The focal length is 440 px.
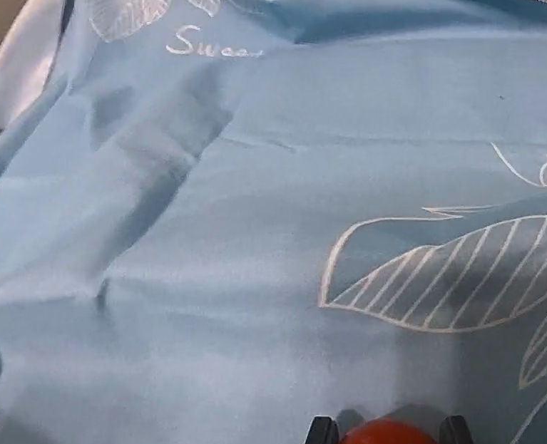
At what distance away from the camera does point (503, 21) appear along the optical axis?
30.4cm

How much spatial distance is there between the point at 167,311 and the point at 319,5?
27.9cm

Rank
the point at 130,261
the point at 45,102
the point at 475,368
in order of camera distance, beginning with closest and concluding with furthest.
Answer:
the point at 475,368 < the point at 130,261 < the point at 45,102

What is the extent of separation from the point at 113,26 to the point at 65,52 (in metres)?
0.071

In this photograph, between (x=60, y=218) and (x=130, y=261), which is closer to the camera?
(x=130, y=261)

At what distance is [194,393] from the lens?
14.1 cm

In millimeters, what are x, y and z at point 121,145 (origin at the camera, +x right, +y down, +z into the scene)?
(-84, -44, 229)

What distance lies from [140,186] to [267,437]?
0.419ft

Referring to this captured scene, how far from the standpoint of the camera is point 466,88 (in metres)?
0.239

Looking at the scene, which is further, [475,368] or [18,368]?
[18,368]

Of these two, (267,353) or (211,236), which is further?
(211,236)

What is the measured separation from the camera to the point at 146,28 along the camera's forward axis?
0.372 meters

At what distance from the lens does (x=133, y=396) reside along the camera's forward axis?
5.84 inches

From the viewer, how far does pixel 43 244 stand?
0.630ft

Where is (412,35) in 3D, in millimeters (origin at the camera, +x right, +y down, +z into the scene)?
(102, -157, 325)

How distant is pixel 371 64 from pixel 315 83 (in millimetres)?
43

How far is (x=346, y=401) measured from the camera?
12.1cm

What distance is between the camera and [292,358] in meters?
0.131

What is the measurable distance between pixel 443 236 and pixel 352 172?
7.5cm

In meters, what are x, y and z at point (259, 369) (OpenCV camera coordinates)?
(-0.006, 0.046, 0.134)

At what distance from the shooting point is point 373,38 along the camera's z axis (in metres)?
0.333

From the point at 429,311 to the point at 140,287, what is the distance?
3.87 inches

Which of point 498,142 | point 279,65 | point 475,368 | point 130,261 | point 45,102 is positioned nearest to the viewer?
point 475,368
